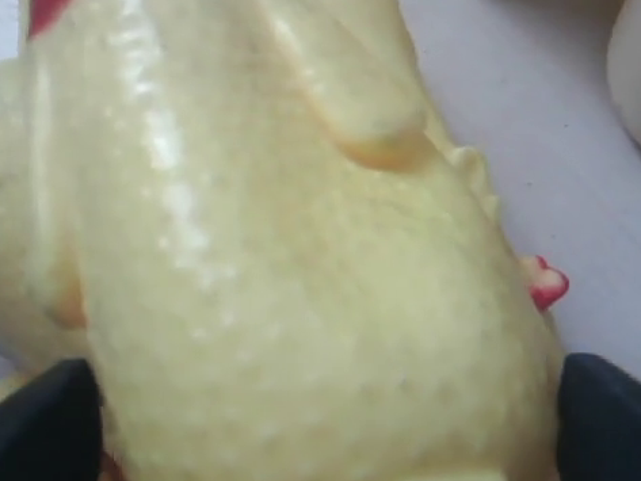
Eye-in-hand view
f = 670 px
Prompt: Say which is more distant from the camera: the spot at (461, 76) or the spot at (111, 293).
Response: the spot at (461, 76)

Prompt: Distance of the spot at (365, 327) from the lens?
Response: approx. 3.4 inches

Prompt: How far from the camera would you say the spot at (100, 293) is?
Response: approx. 3.9 inches

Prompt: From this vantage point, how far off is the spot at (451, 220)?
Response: approx. 4.1 inches

